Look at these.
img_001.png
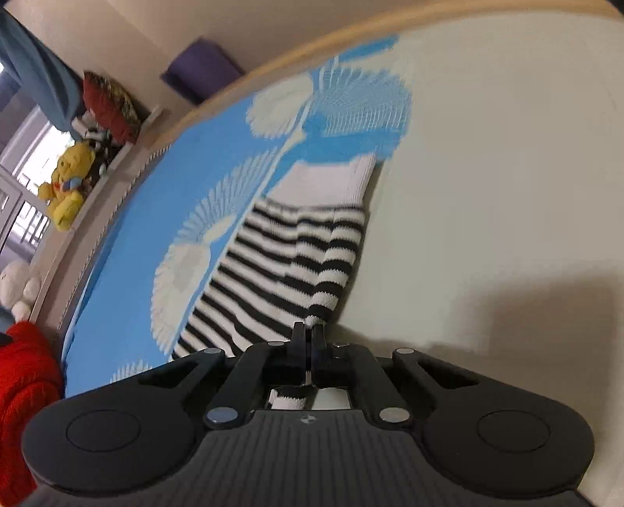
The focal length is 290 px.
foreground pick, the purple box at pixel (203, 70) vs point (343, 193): point (343, 193)
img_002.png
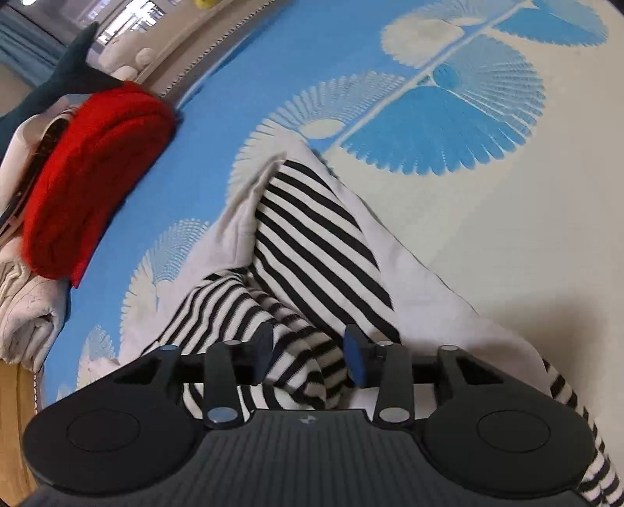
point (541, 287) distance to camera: 15.1 cm
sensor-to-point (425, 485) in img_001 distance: 3.6 cm
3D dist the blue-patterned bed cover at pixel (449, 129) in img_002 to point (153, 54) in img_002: 112.8 cm
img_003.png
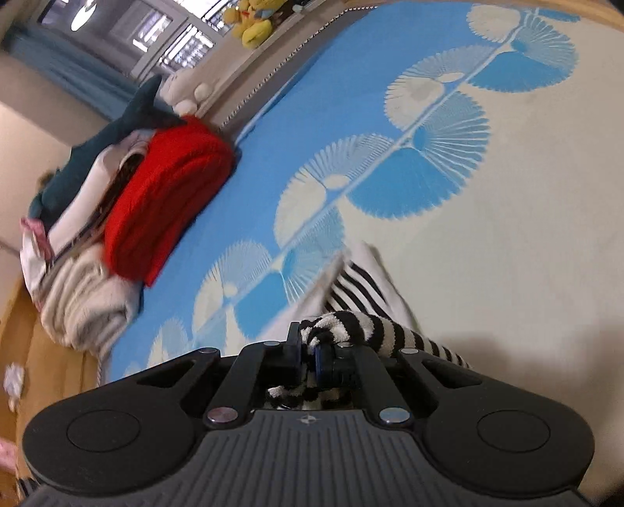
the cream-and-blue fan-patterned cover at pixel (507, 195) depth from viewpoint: 28.0 cm
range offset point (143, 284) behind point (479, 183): 68.7 cm
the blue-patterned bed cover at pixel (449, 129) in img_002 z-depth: 23.1 cm
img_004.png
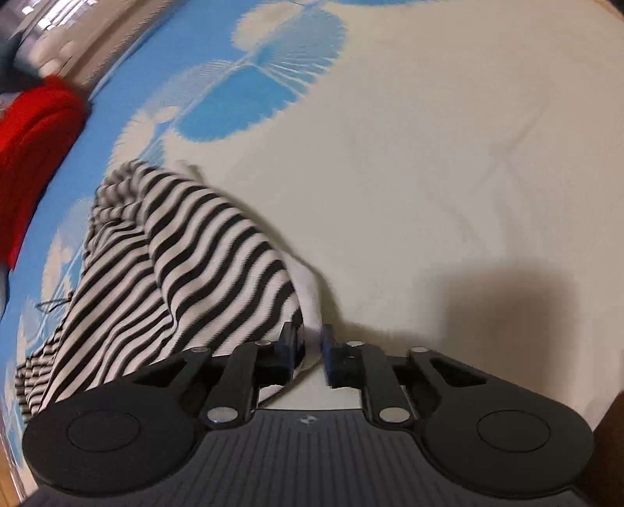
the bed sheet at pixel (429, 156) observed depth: 19.5 cm
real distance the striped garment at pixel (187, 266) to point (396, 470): 18.4 cm
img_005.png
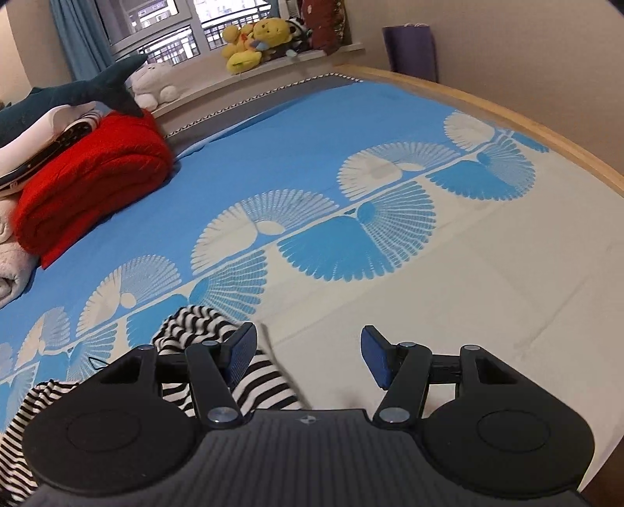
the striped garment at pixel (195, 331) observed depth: 32.7 cm
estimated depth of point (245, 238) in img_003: 64.3 cm
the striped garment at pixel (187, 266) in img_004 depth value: 19.1 cm
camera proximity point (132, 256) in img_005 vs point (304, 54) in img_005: point (132, 256) in img_005
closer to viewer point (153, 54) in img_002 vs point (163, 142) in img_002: point (163, 142) in img_002
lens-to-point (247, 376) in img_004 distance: 7.4 cm
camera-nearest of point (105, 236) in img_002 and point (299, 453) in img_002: point (299, 453) in img_002
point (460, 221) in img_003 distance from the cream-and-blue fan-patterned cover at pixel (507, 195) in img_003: 6.9 cm
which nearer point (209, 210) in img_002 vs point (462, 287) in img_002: point (462, 287) in img_002
